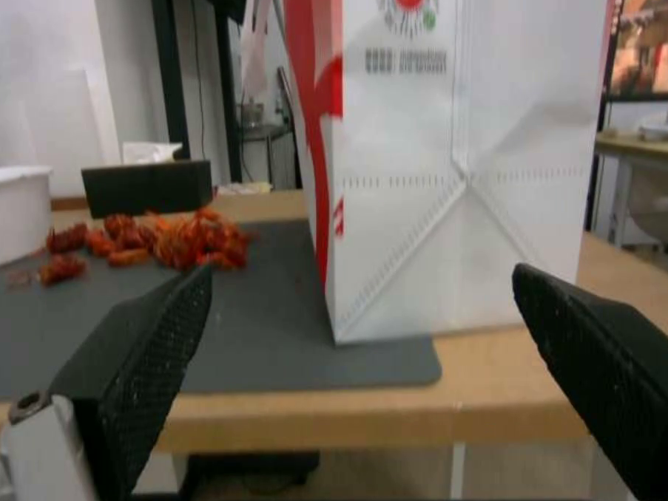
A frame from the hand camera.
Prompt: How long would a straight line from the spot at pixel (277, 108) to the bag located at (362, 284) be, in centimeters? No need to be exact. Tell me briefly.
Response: ~258 cm

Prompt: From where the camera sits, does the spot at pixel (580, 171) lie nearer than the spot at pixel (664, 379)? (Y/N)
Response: N.

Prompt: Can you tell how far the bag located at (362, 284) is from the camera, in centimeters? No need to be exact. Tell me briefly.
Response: Depth: 28 cm.

